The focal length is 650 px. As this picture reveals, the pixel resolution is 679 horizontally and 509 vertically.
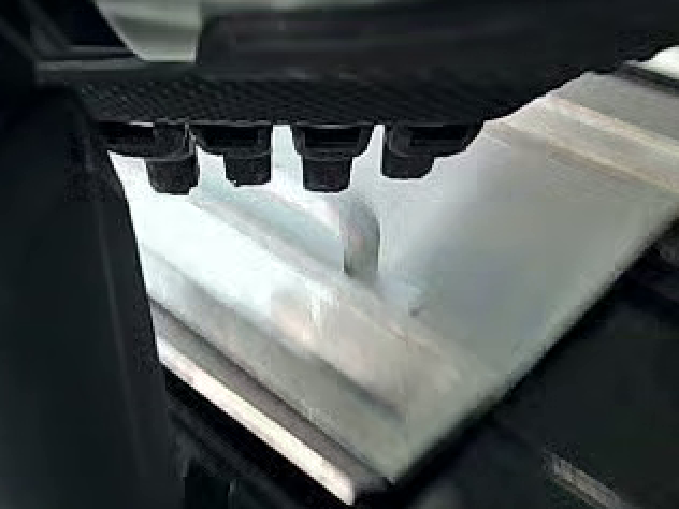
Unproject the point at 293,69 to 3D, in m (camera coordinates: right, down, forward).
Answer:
(-0.003, -0.013, 0.049)

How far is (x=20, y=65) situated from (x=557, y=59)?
0.038 m

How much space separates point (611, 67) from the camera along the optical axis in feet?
0.176

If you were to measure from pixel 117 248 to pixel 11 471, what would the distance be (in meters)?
0.019

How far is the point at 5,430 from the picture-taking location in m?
0.045

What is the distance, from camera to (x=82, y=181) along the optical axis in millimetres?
49

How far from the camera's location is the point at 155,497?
0.058 meters

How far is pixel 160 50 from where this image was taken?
0.155ft

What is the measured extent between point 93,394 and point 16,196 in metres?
0.017

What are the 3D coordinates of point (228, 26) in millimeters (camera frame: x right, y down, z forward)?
(-8, -16, 46)

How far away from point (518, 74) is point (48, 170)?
0.118ft

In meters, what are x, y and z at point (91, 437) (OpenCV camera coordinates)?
(-0.020, 0.015, 0.050)

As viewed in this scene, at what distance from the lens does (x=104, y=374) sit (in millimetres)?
51

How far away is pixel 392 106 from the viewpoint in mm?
69

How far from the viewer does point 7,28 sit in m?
0.043

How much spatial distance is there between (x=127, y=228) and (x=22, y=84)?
15mm

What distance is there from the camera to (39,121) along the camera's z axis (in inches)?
1.80
